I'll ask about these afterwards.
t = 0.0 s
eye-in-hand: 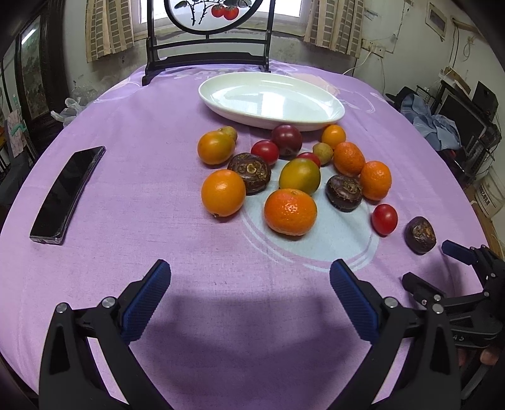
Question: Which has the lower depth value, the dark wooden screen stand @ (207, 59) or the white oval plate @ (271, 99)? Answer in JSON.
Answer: {"result": "white oval plate"}

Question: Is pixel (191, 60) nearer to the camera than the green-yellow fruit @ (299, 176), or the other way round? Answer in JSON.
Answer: {"result": "green-yellow fruit @ (299, 176)"}

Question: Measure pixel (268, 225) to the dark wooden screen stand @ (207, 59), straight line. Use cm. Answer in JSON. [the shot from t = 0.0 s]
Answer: {"result_cm": 54.0}

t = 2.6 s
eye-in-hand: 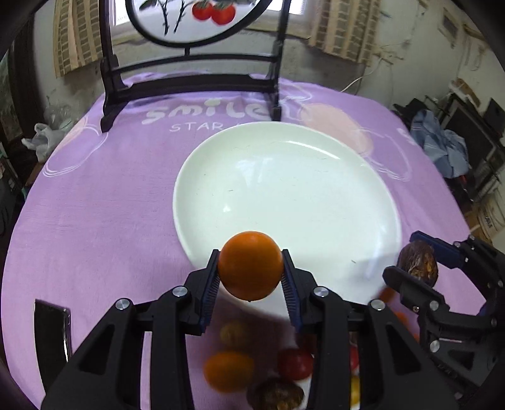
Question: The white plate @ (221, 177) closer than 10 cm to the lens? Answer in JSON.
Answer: {"result": false}

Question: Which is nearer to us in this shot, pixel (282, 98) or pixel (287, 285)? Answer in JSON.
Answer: {"result": "pixel (287, 285)"}

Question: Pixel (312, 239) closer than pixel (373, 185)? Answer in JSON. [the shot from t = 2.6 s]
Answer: {"result": true}

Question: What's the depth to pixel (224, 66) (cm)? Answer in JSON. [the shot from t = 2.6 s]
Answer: {"result_cm": 77.6}

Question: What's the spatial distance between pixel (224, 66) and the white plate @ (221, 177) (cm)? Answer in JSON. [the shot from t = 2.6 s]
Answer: {"result_cm": 87.2}

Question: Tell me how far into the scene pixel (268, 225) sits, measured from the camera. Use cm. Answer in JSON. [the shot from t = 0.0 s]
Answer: {"result_cm": 16.7}

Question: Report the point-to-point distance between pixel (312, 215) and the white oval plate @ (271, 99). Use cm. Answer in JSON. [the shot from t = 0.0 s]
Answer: {"result_cm": 27.4}

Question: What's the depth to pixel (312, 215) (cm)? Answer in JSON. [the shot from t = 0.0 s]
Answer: {"result_cm": 15.0}

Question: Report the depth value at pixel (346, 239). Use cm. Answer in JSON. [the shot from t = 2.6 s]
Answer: {"result_cm": 19.6}

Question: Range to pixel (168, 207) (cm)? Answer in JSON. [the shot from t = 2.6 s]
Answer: {"result_cm": 19.9}

